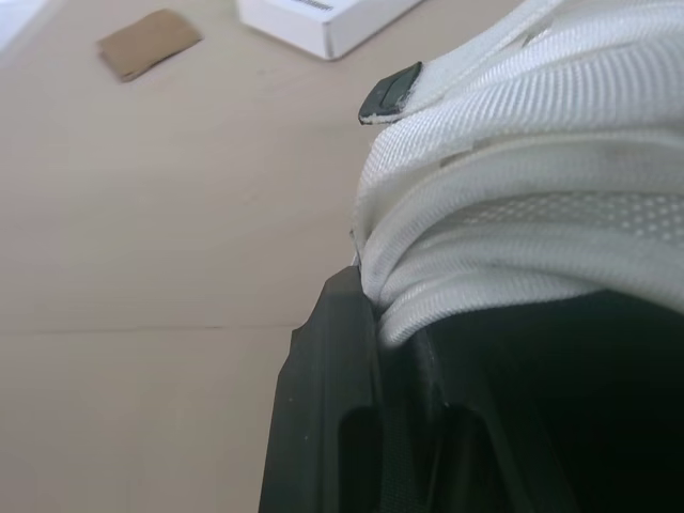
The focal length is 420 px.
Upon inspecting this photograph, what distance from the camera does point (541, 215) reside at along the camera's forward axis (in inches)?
2.21

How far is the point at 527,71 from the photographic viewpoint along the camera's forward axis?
0.199ft

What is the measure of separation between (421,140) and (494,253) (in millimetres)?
19

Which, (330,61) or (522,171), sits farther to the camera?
(330,61)

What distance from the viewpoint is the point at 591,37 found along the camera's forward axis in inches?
2.34

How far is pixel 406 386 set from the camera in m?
0.06

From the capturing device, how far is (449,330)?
6.3 centimetres

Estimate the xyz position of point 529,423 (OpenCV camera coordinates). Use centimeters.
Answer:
(2.5, 2.2, 5.5)

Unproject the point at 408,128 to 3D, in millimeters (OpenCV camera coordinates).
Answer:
(10, -19, 64)

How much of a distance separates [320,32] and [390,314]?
0.795ft

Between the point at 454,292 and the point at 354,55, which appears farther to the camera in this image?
the point at 354,55

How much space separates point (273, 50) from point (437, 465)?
30.0cm

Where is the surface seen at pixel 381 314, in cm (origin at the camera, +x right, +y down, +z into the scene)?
(0.6, 1.0, 7.0)

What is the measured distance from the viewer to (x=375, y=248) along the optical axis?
0.07 meters

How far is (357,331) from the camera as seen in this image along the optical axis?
2.50 inches

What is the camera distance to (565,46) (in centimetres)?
6.0

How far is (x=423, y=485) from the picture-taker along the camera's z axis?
0.06 metres
